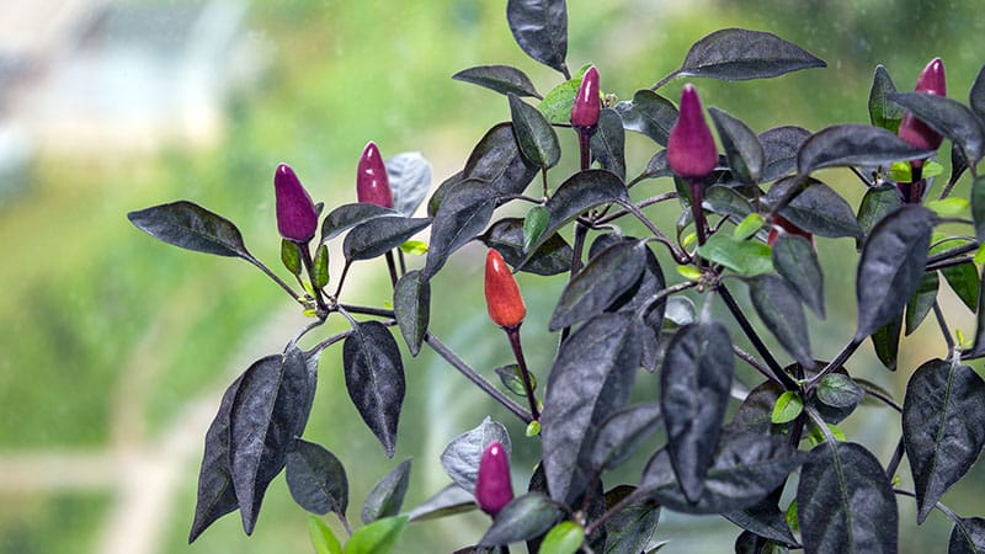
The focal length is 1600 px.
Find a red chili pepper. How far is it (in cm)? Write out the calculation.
Pixel: (502, 292)
Endpoints: (490, 249), (511, 326)
Span in the image = √((511 − 490)² + (326 − 249)²) = 80 px
Real span ≈ 2.1 cm
Distance from the camera = focal length × real span / span in the image = 1600 × 2.1 / 80 = 42.0 cm
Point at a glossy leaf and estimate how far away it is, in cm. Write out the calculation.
Pixel: (585, 399)
Endpoints: (553, 497), (615, 313)
Span in the image = √((615 − 553)² + (497 − 313)²) = 194 px
Real span ≈ 4.5 cm
Distance from the camera = focal length × real span / span in the image = 1600 × 4.5 / 194 = 37.1 cm
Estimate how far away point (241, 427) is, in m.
0.398
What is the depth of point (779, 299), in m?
0.365
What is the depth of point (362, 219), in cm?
41.9
